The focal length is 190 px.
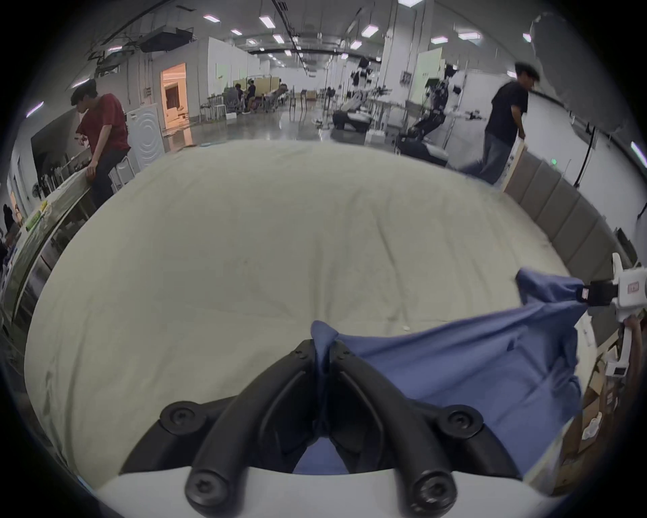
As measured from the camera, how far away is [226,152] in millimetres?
582

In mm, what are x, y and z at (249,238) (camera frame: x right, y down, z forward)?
(-118, -34, 287)

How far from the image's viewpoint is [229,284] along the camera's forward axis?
0.743ft

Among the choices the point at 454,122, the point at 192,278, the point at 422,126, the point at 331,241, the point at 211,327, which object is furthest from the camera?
the point at 454,122

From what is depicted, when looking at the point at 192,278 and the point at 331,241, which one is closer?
the point at 192,278

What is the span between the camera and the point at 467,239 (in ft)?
1.208

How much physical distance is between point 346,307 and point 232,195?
331mm

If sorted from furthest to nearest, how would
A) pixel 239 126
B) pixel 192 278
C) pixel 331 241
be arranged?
pixel 239 126
pixel 331 241
pixel 192 278

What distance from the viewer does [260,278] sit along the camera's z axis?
24.0cm

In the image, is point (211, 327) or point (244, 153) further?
point (244, 153)

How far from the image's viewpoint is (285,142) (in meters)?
0.689

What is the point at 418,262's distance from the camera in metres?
0.293

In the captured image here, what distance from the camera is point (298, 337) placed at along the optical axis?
0.194m

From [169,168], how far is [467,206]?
3.454ft

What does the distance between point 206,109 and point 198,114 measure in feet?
1.330

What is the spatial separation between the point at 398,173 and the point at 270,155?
432 millimetres

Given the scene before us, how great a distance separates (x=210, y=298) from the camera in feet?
0.687

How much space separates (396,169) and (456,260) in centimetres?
44.4

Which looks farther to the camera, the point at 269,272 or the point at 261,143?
the point at 261,143

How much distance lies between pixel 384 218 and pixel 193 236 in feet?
1.174

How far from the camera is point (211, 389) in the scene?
5.56 inches

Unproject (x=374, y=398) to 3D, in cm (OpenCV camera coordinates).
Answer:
(2.0, 5.4, 6.1)

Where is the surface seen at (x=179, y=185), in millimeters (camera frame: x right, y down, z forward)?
(-394, -204, 400)
